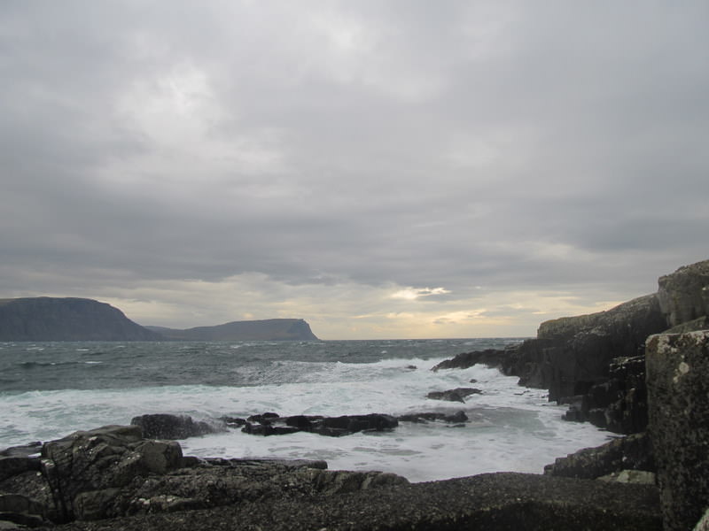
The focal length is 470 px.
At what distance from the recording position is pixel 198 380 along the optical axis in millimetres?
29969

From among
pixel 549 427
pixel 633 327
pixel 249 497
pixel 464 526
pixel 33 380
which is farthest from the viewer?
pixel 33 380

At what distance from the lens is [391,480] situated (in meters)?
6.98

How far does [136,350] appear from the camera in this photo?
2827 inches

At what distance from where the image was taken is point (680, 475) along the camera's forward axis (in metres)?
3.52

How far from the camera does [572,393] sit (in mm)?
19609

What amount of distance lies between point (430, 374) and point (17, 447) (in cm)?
2726

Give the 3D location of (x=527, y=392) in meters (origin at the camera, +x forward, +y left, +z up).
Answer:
(23.25, -8.57, -6.29)

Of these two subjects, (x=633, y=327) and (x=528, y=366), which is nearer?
(x=633, y=327)

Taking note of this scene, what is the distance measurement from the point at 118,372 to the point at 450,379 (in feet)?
78.5

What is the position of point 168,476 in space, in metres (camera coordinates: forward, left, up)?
(6.79, 2.68, -3.05)

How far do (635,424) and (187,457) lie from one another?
34.0 feet

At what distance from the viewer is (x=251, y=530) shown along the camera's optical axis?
3.98 meters

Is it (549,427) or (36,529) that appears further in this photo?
(549,427)

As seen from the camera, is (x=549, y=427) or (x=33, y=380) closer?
(x=549, y=427)

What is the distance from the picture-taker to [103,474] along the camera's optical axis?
287 inches

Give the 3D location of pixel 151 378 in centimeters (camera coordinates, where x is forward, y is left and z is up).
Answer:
(3061, 1318, -736)

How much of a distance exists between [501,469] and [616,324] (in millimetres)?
14100

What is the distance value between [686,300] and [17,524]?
1482cm

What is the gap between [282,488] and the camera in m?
6.46

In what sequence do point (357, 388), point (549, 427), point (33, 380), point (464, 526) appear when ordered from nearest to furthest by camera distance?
point (464, 526)
point (549, 427)
point (357, 388)
point (33, 380)

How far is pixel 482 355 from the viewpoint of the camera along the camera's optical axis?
3631cm

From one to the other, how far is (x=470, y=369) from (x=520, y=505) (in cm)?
3168
